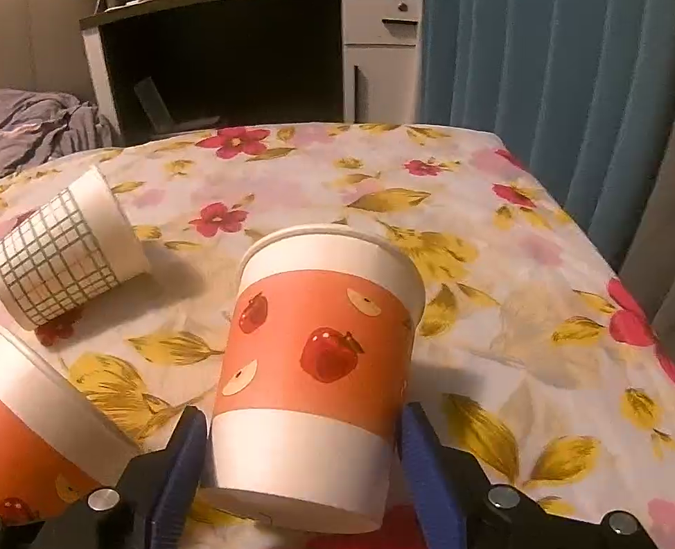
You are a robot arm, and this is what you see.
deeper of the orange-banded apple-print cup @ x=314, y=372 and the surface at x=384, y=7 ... The surface at x=384, y=7.
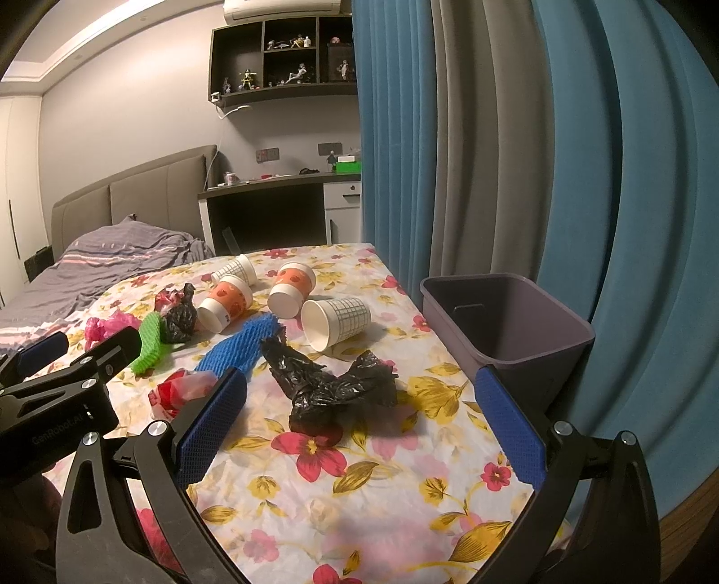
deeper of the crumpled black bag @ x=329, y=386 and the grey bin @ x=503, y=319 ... The grey bin.
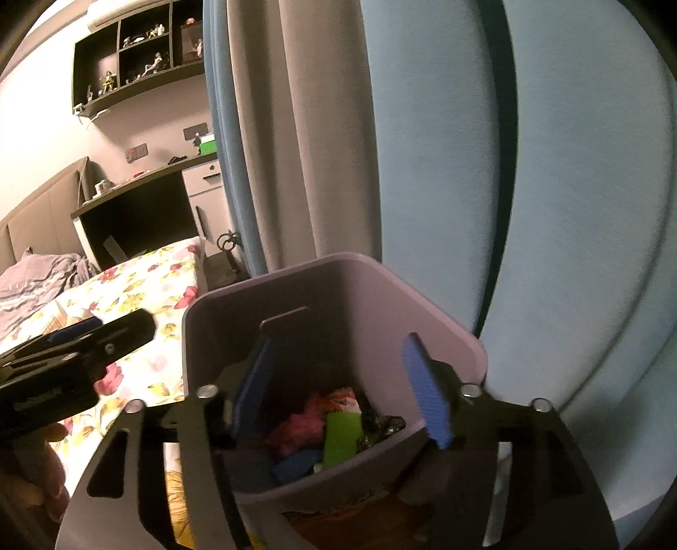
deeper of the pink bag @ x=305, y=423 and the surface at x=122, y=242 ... The surface at x=122, y=242.
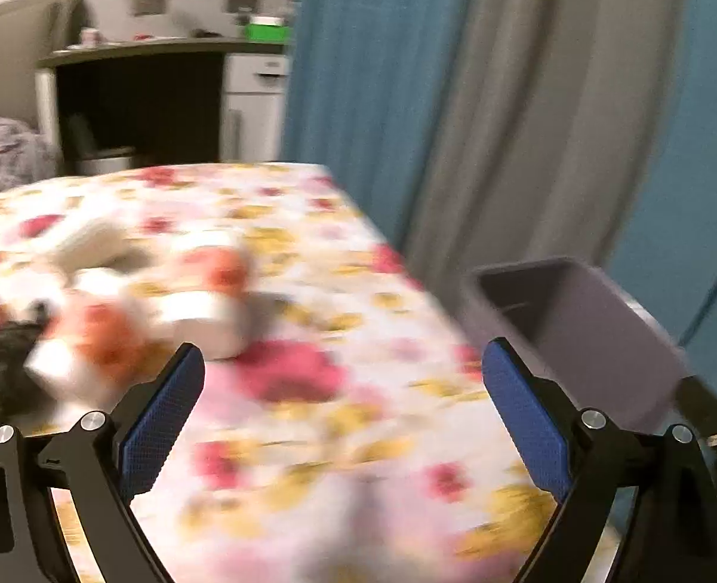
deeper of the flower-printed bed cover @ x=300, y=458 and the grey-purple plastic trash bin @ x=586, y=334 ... The grey-purple plastic trash bin.
